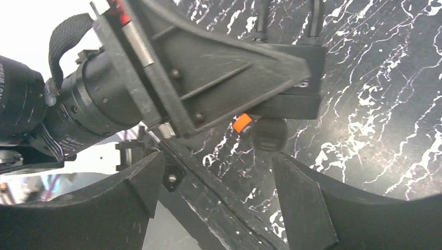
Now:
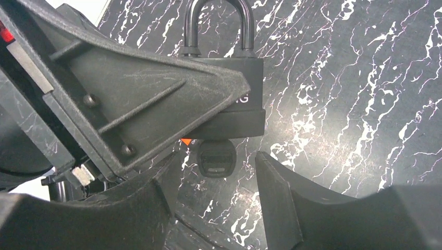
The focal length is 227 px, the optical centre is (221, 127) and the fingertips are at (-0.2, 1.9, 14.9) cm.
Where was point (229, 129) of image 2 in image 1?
[285, 110]
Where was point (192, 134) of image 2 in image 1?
[252, 110]
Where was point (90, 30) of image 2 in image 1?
[181, 17]
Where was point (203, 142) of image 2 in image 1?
[260, 119]
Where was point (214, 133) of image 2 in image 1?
[271, 112]
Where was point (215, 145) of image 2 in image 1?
[270, 122]
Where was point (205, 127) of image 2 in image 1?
[264, 105]
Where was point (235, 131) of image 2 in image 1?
[291, 112]
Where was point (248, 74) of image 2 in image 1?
[310, 62]
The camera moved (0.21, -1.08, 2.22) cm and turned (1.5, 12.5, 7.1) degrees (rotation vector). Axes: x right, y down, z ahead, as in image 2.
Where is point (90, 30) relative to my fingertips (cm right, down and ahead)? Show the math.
Match in image 1: (181, 17)
Lens distortion: too large to triangulate
Depth by eye ≈ 14.1 cm
Right of the camera ≈ -8.3 cm
Down from the camera ≈ -6.1 cm
From the fingertips = (right, down, depth) - fingertips = (-8.3, -6.1, 14.1) - (-0.2, 1.9, 14.9) = (-8.1, -8.0, -0.8) cm
Between the fingers? no
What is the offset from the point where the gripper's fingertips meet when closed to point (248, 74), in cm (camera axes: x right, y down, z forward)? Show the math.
Match in image 1: (310, 62)
Lens distortion: small
Without the rotation = (310, 62) rotated by (-1.5, -12.5, -7.1) degrees = (249, 65)
Parallax in y = 65 - 74 = -9 px, too small to triangulate
Depth by eye ≈ 13.2 cm
Right of the camera = (x - centre x) * depth / focal length = (248 - 221) * 13.2 / 227 = 1.6 cm
Down from the camera = (y - centre y) * depth / focal length = (74 - 127) * 13.2 / 227 = -3.1 cm
From the fingertips = (right, down, depth) - fingertips = (1.6, -3.1, 13.2) - (-0.2, 1.9, 14.9) = (1.8, -5.0, -1.7) cm
Between the fingers? no
